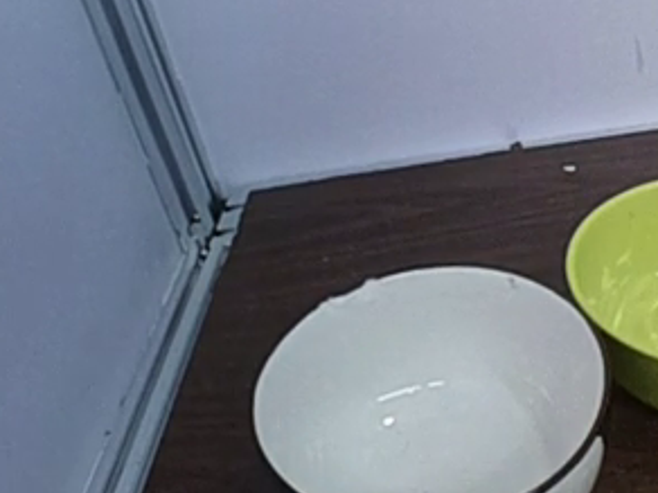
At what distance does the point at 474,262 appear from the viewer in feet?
1.24

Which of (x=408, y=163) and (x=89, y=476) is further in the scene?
(x=408, y=163)

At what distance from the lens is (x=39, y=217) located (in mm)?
364

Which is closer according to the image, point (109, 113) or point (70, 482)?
point (70, 482)

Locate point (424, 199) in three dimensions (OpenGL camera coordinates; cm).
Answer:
(5.6, 2.7, -43.9)

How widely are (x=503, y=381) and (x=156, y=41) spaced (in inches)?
12.93

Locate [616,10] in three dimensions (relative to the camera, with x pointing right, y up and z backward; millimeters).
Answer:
(180, 145, -435)

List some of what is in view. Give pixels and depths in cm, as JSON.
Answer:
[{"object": "white bowl", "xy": [431, 401], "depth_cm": 27.3}]

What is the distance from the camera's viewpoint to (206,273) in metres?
0.45

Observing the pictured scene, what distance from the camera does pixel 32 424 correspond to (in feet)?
1.08

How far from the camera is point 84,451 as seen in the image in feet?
1.21

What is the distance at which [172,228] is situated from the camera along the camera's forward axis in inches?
20.25

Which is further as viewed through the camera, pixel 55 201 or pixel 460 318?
pixel 55 201

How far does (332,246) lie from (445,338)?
0.16 meters

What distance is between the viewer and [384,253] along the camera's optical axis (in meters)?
0.40

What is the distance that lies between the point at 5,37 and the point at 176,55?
0.494 ft

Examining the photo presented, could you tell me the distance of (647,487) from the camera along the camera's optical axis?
245 mm

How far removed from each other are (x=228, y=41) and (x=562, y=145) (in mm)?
222
